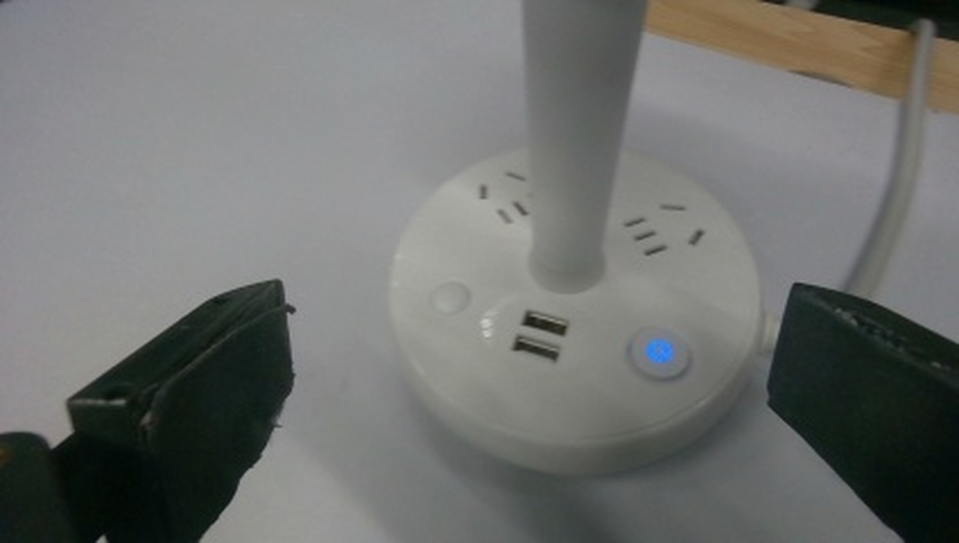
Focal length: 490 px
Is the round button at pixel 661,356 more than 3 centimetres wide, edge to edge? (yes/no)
No.
